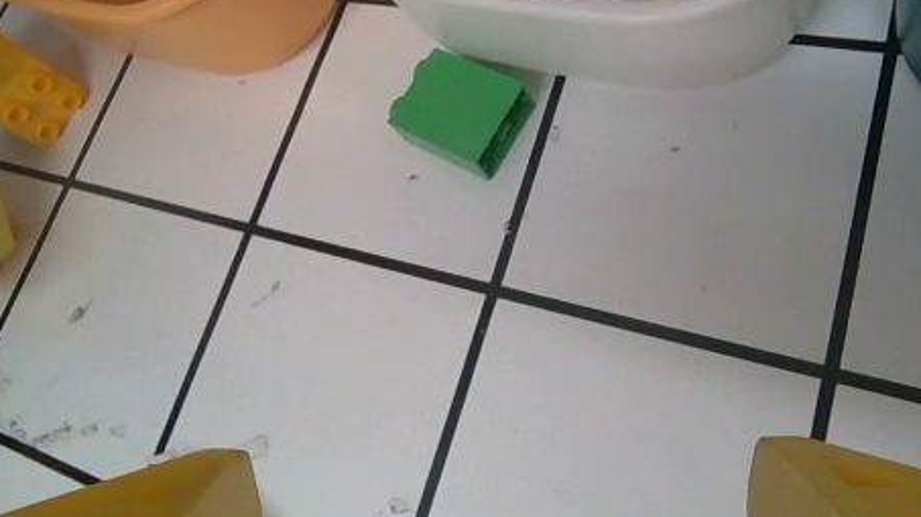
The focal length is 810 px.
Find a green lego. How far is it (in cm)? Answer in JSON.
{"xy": [464, 110], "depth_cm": 26.5}
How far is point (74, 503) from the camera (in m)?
0.076
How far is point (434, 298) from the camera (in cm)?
26.0
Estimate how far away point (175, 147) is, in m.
0.323
